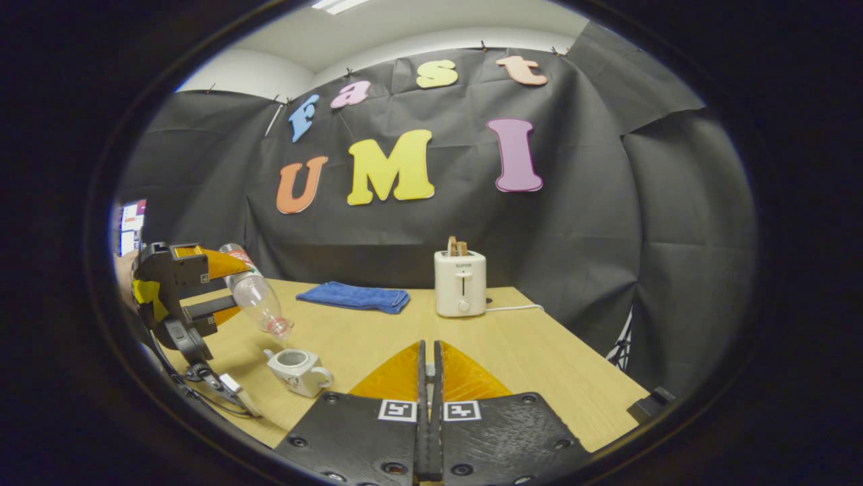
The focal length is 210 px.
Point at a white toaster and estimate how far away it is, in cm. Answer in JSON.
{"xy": [460, 271], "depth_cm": 48.3}
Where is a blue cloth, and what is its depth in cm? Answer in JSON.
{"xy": [337, 294], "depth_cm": 62.5}
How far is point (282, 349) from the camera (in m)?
0.283
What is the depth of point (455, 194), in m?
0.688
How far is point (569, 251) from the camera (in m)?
0.589
